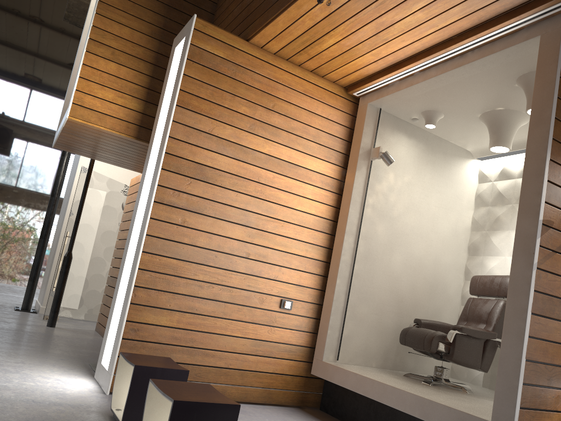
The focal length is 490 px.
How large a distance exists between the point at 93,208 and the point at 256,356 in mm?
4516

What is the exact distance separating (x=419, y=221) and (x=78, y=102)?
355 centimetres

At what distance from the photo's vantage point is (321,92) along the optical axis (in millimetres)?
4606

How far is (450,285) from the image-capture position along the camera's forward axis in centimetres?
515

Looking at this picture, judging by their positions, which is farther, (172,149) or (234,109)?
(234,109)

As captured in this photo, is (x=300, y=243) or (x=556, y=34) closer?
(x=556, y=34)

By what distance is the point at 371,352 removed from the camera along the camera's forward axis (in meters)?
4.60

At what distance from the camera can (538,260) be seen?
9.37ft

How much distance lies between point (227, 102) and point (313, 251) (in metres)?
1.53

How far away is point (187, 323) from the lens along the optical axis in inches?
154

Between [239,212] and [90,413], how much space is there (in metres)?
1.91

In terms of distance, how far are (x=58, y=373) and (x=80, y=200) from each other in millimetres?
3293

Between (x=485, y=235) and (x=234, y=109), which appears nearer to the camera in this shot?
(x=234, y=109)

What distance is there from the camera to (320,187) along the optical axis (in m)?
4.59

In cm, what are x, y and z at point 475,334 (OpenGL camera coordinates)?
(161, -82, -401)

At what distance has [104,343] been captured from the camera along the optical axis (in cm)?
402

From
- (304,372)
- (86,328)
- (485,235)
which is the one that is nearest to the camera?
(304,372)

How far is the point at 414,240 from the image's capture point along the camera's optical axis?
16.1 ft

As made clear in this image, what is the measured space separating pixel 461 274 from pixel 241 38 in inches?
130

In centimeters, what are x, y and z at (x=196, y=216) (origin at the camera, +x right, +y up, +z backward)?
(-69, 15, -396)

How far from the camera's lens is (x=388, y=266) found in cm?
473

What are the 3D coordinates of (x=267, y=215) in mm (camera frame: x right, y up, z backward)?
(-114, 168, -4288)

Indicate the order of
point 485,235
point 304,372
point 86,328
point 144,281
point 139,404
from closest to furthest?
1. point 139,404
2. point 144,281
3. point 304,372
4. point 485,235
5. point 86,328
